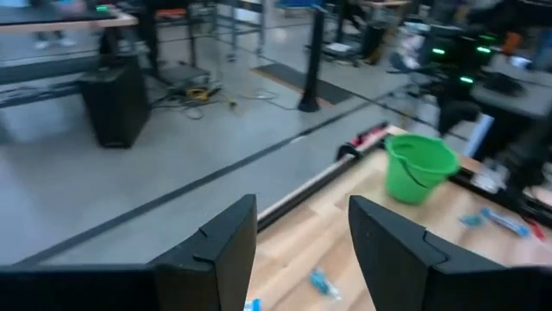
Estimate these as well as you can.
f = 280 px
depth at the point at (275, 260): 56 cm
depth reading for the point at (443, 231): 65 cm
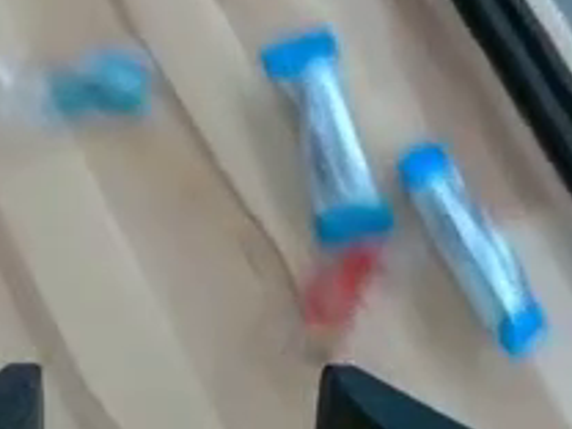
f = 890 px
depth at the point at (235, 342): 38 cm
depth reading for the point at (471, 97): 43 cm
